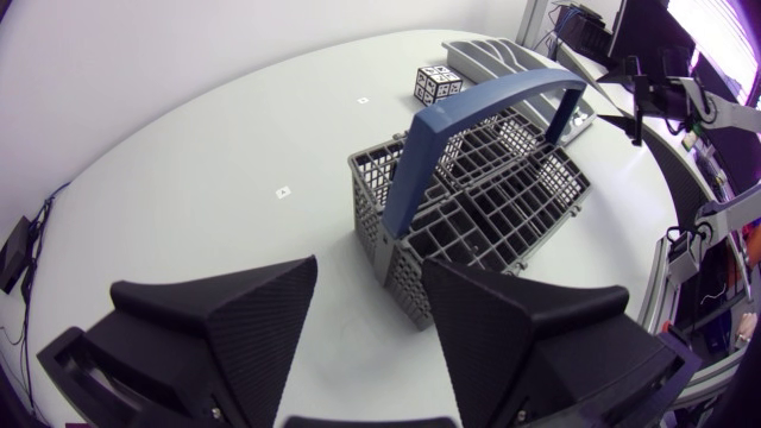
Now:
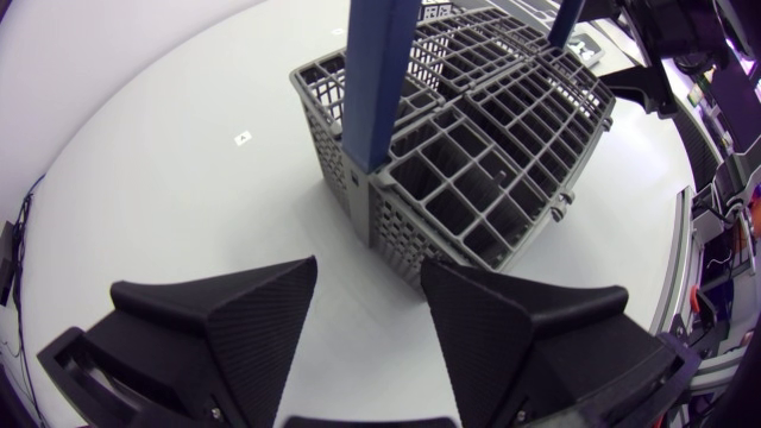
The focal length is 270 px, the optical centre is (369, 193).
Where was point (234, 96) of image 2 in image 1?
[274, 152]
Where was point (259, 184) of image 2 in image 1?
[299, 232]
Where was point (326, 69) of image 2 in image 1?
[372, 157]
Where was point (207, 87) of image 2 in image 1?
[248, 138]
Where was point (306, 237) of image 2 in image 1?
[337, 275]
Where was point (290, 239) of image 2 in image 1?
[323, 277]
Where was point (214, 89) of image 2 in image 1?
[255, 142]
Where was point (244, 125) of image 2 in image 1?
[285, 181]
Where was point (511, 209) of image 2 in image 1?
[483, 266]
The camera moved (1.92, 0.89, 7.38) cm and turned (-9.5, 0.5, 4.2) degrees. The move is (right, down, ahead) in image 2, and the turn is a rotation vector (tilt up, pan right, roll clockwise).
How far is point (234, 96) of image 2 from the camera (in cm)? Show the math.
Same point in image 1: (274, 152)
Lens distortion: too large to triangulate
Depth ≈ 30.0 cm
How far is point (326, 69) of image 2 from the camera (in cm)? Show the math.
Same point in image 1: (372, 157)
Lens distortion: too large to triangulate
Depth ≈ 14.5 cm
